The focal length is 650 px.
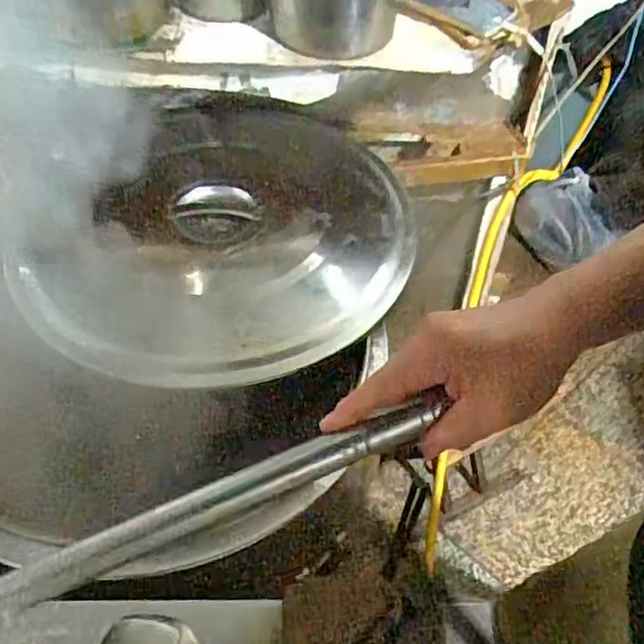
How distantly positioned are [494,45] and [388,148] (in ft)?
0.982

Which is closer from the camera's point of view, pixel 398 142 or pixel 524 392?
pixel 524 392

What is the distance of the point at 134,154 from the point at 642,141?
1419 mm

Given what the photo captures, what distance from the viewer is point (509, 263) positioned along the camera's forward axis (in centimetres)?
184.1

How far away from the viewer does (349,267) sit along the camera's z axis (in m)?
0.830

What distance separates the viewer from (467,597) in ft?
4.246

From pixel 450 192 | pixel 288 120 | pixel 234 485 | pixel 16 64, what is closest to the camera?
pixel 234 485

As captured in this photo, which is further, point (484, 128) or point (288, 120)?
point (484, 128)

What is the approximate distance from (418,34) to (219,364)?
45.4 cm

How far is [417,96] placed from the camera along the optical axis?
103.4cm

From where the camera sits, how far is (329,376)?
740 mm

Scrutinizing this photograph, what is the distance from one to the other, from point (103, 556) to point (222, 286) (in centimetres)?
57.9

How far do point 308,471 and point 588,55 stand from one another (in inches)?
35.36

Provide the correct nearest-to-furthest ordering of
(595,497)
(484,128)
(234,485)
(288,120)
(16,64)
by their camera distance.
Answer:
(234,485) → (16,64) → (288,120) → (484,128) → (595,497)

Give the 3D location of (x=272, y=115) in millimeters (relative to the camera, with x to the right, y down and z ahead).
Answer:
(-66, -279, 903)

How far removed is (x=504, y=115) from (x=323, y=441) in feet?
2.579

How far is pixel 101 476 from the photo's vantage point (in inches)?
27.72

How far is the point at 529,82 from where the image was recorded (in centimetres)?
99.1

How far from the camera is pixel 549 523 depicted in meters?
1.438

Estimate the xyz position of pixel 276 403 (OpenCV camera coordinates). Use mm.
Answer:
(-49, 90, 725)

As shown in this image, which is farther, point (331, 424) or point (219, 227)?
point (219, 227)

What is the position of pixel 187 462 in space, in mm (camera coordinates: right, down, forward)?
(-143, 152, 706)

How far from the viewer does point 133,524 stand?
398 millimetres
